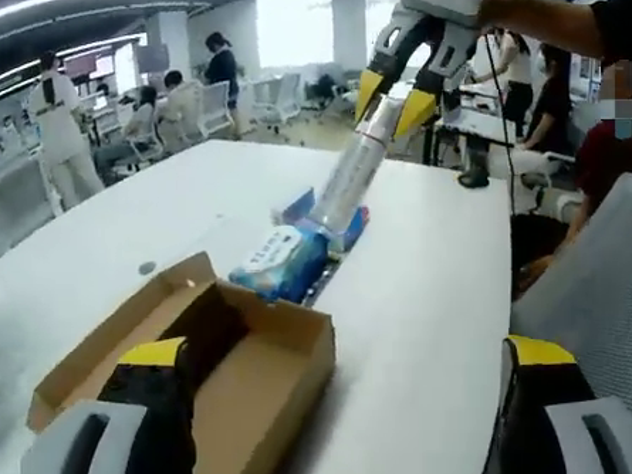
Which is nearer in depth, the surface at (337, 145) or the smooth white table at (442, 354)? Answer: the smooth white table at (442, 354)
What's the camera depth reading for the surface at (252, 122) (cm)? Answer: 353 cm
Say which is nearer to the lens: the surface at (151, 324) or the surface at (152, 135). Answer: the surface at (151, 324)
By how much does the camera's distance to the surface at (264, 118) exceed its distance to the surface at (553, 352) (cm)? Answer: 325 cm
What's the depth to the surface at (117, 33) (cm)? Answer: 452 cm
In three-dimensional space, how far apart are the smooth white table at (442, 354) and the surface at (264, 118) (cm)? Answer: 346 cm
